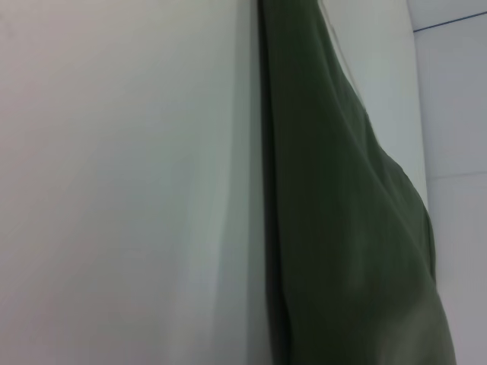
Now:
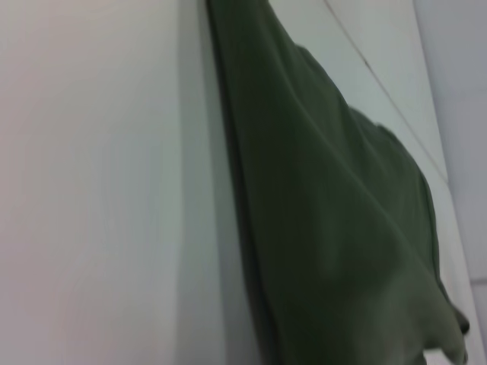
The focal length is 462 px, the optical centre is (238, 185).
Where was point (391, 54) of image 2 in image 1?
[391, 116]
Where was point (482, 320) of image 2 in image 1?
out of view
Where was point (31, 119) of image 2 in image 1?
out of view
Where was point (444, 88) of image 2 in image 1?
[439, 168]
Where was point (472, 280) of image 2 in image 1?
out of view
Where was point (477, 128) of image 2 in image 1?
[469, 216]
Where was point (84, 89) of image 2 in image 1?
out of view
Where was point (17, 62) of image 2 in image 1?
out of view
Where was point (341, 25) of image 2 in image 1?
[344, 62]
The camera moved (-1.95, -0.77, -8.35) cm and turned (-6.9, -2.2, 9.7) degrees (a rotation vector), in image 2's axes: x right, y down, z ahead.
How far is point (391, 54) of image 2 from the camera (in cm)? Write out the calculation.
Match in image 1: (391, 116)
Lens distortion: small
Corrected for the turn = (391, 116) rotated by (6.9, 2.2, -9.7) degrees = (396, 29)
Shift in y = 29 - 54 = -25 px
Pixels from centre = 29 - 185 = -156 px
Depth = (focal length · move down - pixels from centre · move ahead) / shift = (462 · (-0.77) - (-156) · (-8.35)) / (-25) = (-355.74 - 1302.6) / (-25) = -1658.34 / (-25) = 66.3 cm
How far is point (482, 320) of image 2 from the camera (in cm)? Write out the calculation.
Match in image 1: out of view, so can't triangulate
Estimated depth ≈ 80.0 cm
